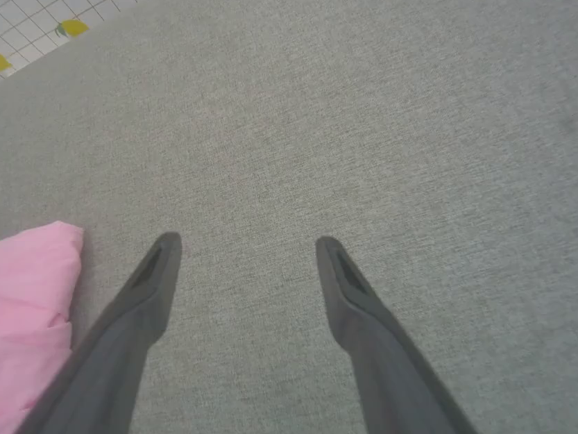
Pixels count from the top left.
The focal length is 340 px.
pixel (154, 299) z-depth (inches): 3.2
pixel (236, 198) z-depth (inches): 7.8
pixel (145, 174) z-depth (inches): 8.6
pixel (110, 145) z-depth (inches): 9.4
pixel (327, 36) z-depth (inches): 9.0
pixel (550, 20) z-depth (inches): 7.8
